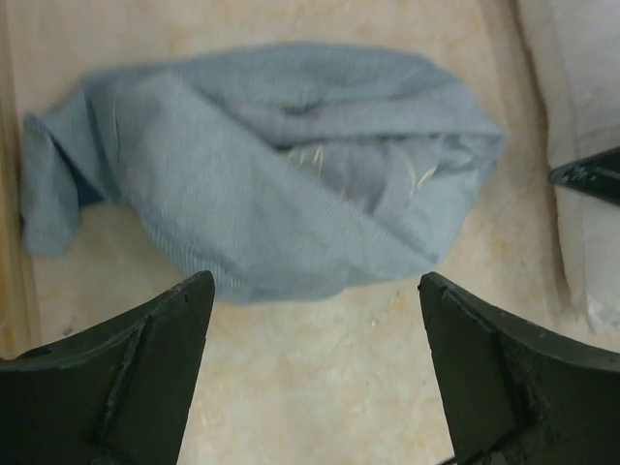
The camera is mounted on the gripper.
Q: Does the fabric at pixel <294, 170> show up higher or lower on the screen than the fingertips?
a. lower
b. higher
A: b
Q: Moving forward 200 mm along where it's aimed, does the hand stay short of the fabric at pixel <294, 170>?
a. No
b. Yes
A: a
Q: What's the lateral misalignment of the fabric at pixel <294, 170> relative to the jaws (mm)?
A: 17 mm to the left
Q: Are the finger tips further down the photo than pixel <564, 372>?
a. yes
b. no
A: b
